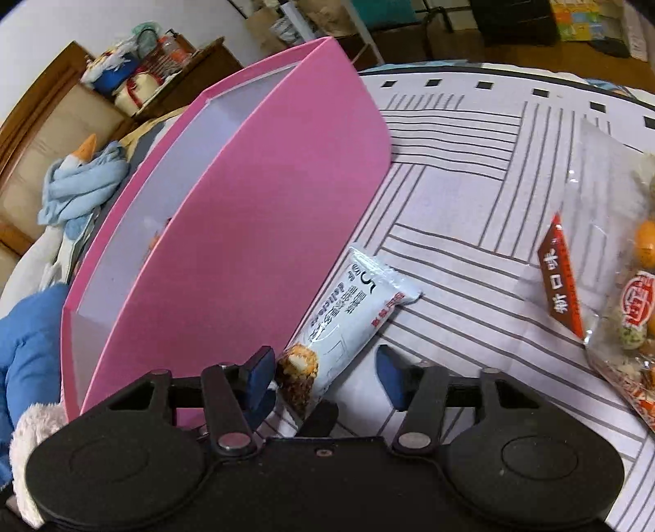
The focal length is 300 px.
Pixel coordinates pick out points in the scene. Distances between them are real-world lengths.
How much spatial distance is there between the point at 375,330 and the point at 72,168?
996 mm

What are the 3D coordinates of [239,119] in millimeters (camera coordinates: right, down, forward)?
(-91, -180, 288)

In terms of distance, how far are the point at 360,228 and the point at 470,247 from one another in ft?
0.250

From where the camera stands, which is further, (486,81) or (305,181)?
(486,81)

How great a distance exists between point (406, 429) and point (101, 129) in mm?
1330

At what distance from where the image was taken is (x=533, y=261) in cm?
13.4

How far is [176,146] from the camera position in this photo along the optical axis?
268 millimetres

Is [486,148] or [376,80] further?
[376,80]

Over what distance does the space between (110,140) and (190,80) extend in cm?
38.8

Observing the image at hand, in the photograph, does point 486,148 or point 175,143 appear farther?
point 175,143

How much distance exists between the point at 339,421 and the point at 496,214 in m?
0.148

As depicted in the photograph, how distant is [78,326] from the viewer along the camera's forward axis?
217 mm

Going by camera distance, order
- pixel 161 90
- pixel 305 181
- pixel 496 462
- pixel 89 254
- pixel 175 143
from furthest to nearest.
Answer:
pixel 161 90 → pixel 175 143 → pixel 89 254 → pixel 305 181 → pixel 496 462

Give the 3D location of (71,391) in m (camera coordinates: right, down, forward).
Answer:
(-0.159, 0.067, 0.135)

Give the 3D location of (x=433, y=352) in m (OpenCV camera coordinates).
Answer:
(0.055, 0.034, 0.144)

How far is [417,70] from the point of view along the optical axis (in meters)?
0.262

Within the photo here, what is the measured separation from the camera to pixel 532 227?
0.461ft

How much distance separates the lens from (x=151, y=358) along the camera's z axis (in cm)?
12.4

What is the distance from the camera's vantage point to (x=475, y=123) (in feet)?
0.630

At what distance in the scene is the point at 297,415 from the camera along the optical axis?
0.143 metres

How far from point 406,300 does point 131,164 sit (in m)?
0.930

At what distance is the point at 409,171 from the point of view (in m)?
0.205

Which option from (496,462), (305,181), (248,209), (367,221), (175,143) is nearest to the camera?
(496,462)
